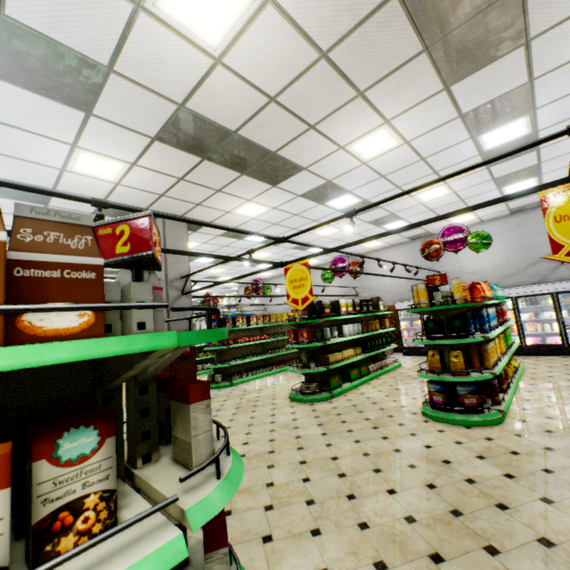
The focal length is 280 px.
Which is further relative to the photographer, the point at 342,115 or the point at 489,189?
the point at 489,189

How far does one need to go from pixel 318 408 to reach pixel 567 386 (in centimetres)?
517

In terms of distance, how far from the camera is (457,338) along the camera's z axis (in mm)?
4840

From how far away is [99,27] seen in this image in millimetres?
2830

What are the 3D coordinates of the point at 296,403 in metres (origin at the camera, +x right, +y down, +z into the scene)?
(0.27, 2.83, 6.82)

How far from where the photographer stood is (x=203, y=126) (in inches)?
172

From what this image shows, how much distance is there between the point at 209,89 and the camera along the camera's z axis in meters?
3.70

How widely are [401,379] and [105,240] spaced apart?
27.3 ft

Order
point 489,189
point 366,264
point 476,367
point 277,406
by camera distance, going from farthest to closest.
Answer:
point 366,264
point 489,189
point 277,406
point 476,367

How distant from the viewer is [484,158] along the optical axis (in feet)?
20.4

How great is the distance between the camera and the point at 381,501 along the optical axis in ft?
9.62

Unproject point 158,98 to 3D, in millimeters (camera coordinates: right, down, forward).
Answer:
(-1660, -2458, 3754)

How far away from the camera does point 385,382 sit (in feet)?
25.9

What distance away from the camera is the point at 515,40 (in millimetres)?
3459

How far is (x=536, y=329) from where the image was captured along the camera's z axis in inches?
381

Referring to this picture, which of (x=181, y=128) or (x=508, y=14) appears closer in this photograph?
(x=508, y=14)

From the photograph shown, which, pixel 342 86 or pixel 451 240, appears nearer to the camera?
pixel 342 86

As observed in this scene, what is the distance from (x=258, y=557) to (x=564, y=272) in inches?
484

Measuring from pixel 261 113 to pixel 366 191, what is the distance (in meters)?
3.88

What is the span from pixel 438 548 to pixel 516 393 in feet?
16.4

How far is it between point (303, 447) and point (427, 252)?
5.56m

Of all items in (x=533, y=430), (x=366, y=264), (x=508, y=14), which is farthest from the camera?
(x=366, y=264)

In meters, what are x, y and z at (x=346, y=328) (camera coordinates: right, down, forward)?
(1.71, 1.21, 7.98)
